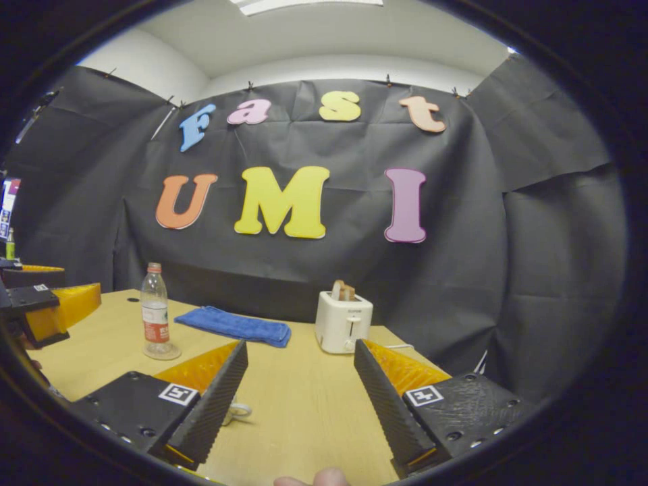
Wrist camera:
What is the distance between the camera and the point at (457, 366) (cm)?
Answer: Approx. 61.2 centimeters
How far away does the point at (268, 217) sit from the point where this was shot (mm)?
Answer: Approx. 772 millimeters
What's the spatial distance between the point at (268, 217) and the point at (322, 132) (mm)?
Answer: Approx. 476 millimeters
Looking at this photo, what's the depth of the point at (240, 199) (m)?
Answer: Approx. 0.785 meters
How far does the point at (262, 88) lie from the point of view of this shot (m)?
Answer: Approx. 0.891 meters
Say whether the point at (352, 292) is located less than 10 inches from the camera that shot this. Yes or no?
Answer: No
